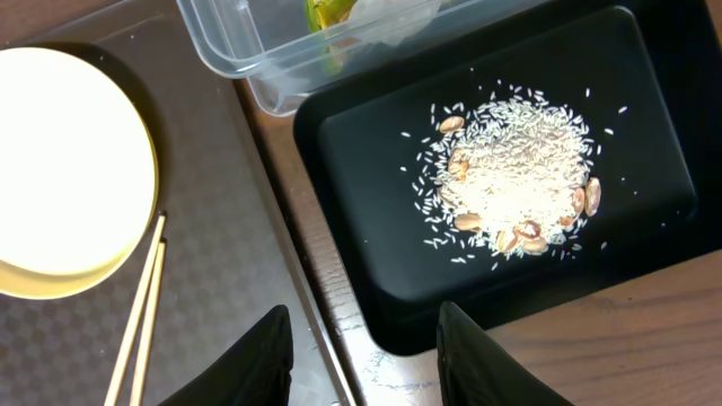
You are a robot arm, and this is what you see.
[request] In the direction the gripper is pointing, how far off is the yellow plate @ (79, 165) in centimetres?
[reply] around 19.8 centimetres
[request] Tell me how far into the scene the black tray @ (568, 49) sits, measured from the camera. Answer in centimetres.
[reply] around 26.7 centimetres
[request] In image terms, is the yellow plate left of the end effector? Write 1 for yes and 0 for no.
[reply] 1
[request] What lateral correction lines the TCP up with the black tray @ (568, 49) in centimetres?
[reply] 15.3 centimetres to the right
[request] Identify whether the end effector should move up or down in the wrist image to point at the black tray @ (568, 49).
[reply] up
